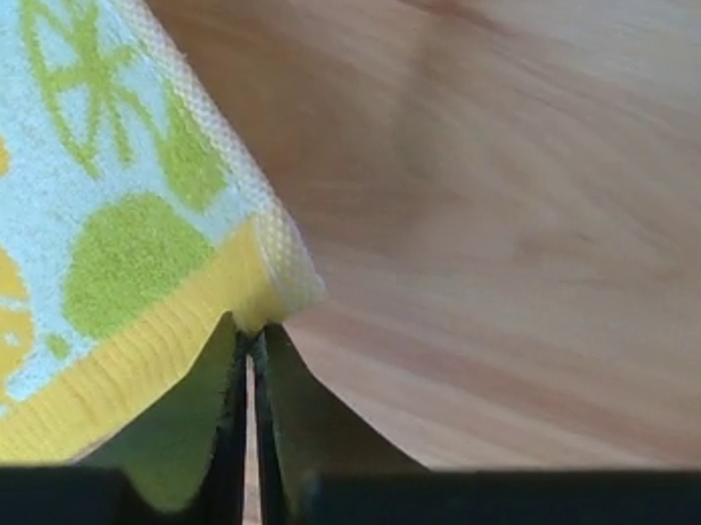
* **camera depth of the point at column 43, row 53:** 142mm
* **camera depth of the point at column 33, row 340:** 178mm
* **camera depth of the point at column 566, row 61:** 144mm
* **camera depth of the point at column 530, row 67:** 145mm
